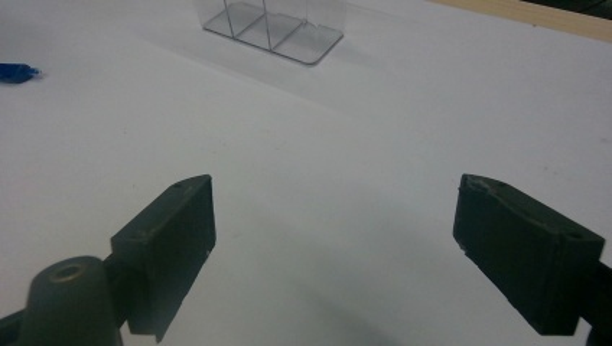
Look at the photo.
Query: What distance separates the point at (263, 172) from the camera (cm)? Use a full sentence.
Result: The camera is separated from the point at (263, 172) by 19.7 cm.
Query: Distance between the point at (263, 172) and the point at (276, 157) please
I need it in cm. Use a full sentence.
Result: The direct distance between the point at (263, 172) and the point at (276, 157) works out to 1.4 cm.
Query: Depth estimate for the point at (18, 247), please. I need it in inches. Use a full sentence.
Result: From where the picture was taken, the point at (18, 247) is about 6.8 in away.
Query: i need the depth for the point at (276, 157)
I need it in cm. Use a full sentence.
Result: From the lens, the point at (276, 157) is about 20.4 cm away.
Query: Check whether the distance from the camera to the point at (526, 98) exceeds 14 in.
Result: No.
